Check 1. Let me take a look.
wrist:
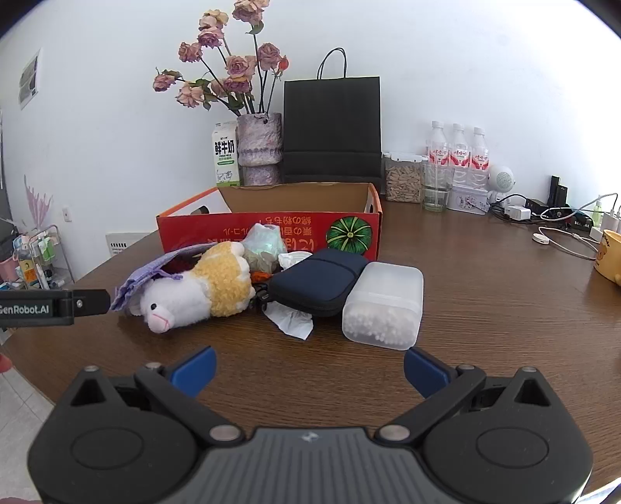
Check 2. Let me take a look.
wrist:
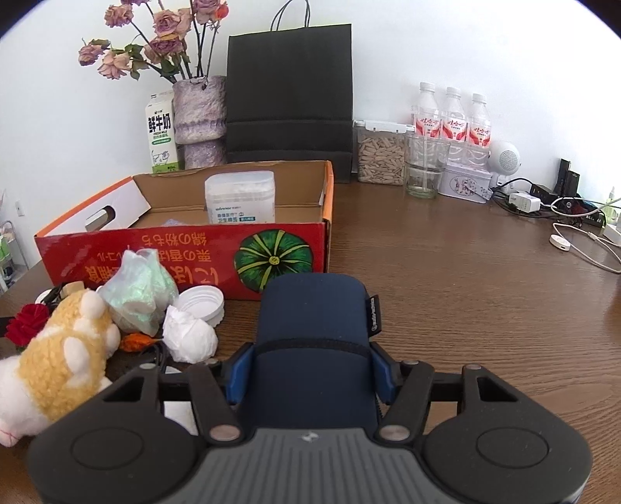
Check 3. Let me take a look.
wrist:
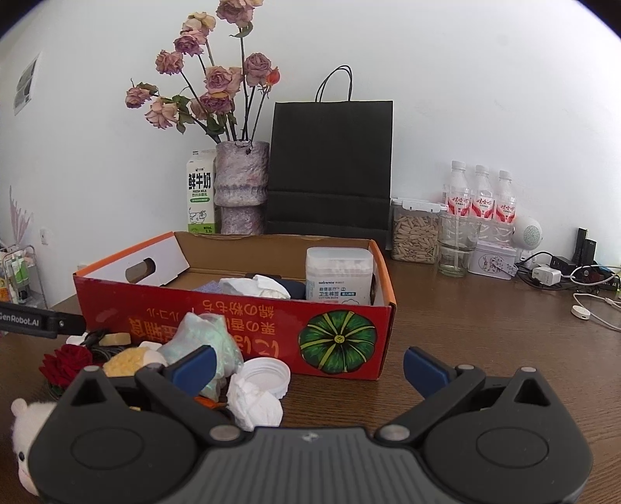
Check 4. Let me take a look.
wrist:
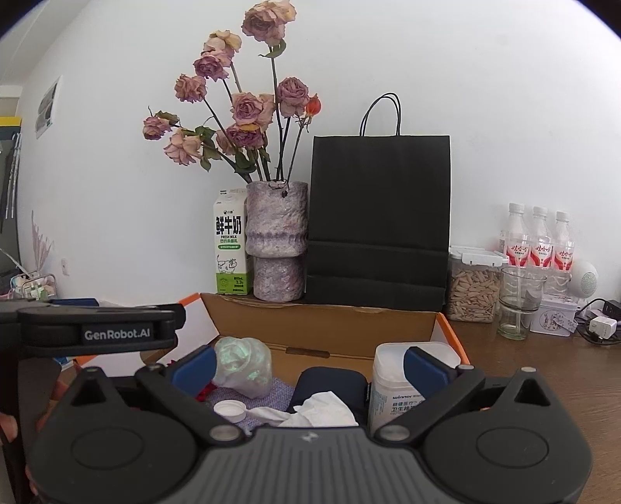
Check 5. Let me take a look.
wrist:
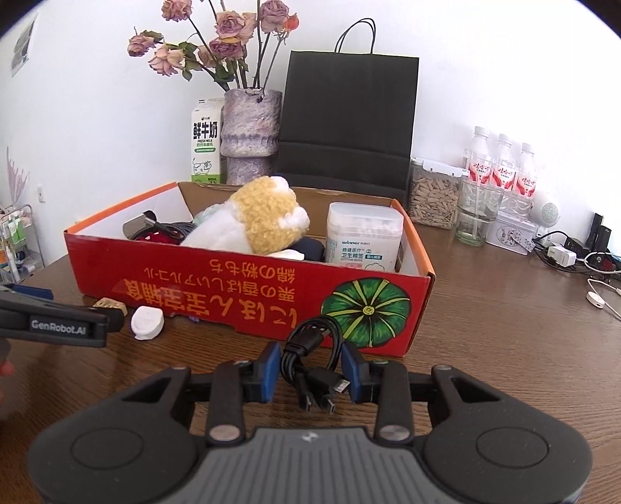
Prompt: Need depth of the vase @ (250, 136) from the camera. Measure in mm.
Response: 514 mm

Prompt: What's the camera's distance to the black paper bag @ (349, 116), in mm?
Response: 467 mm

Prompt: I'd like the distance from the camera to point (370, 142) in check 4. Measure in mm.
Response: 465 mm

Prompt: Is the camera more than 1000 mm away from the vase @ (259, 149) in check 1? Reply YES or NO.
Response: NO

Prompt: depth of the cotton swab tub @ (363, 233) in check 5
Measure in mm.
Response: 236 mm

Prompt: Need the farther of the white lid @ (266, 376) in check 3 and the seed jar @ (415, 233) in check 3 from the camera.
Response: the seed jar

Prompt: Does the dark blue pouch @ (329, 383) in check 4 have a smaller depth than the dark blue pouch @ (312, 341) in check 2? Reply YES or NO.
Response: NO

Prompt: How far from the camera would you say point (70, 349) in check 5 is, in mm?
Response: 171 mm

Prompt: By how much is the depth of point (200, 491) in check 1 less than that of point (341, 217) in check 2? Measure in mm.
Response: 350 mm

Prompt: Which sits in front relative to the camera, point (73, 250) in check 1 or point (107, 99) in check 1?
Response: point (107, 99) in check 1

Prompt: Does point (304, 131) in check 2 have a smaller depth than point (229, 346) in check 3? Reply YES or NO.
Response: NO

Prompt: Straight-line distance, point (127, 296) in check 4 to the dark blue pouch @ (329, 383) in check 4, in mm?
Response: 969 mm

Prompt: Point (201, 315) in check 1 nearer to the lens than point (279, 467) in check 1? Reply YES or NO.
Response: NO

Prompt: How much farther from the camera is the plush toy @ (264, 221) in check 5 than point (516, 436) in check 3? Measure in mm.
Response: 159 mm

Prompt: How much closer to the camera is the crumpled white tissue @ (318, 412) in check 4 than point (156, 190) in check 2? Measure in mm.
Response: 227 mm

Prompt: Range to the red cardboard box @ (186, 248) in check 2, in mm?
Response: 205 mm

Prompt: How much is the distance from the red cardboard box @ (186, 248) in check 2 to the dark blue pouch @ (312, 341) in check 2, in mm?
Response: 143 mm

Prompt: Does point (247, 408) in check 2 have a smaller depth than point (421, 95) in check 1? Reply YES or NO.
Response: YES

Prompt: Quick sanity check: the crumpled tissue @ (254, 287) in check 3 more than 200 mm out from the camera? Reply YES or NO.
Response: YES

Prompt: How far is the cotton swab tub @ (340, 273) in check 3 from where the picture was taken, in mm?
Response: 272 mm

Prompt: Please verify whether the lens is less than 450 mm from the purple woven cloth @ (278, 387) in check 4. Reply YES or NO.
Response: YES

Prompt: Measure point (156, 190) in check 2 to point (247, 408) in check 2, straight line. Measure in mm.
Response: 426 mm

